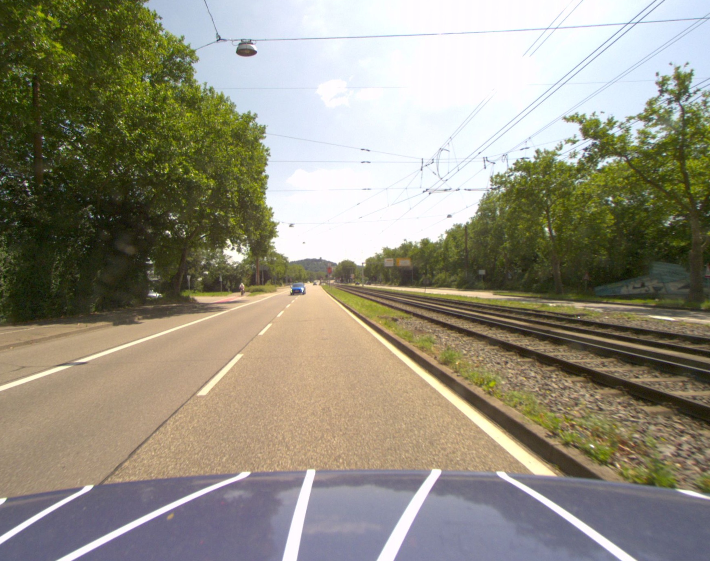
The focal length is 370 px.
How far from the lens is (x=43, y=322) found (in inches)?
566

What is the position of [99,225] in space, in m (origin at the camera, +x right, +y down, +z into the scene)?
(-14.38, -3.08, 19.17)

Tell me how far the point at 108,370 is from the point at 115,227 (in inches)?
629

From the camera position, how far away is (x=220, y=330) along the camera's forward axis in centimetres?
1296

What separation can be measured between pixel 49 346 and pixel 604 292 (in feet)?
161

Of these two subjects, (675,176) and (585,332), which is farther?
(675,176)

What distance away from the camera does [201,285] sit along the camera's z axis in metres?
74.7

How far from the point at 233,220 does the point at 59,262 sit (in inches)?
574

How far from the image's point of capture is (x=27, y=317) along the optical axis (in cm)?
1348

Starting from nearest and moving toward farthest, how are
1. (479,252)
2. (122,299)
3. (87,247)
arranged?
(87,247)
(122,299)
(479,252)

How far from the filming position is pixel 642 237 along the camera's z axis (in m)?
45.3

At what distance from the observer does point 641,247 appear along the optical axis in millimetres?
47081

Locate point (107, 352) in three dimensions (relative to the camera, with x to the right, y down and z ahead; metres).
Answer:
(-6.58, 1.90, 9.06)

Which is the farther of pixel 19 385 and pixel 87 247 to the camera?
pixel 87 247

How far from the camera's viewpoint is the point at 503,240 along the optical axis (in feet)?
214

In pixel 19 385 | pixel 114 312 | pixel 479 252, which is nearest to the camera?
pixel 19 385

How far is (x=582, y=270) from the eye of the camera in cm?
4658

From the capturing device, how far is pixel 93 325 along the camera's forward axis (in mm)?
13859

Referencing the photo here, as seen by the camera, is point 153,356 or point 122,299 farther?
point 122,299

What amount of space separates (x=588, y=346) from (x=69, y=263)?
19864mm

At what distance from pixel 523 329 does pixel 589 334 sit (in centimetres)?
188

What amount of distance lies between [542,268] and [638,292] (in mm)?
16371

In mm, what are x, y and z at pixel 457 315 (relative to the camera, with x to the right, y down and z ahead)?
(4443, 1586, 17221)
